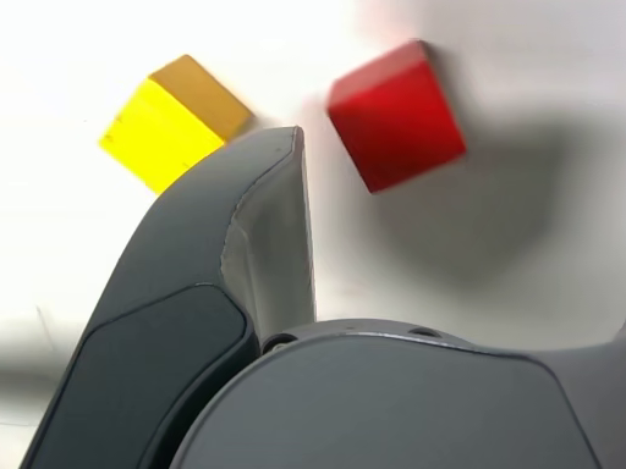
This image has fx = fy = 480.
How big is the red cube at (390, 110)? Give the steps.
Actual span ≈ 5.0 cm
Opposite edges: (370, 63), (417, 174)
Span in the image = √((417 − 370)² + (174 − 63)²) = 121 px
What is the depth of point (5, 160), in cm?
25.3
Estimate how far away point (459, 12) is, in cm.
19.1
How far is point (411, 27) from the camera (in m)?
0.196
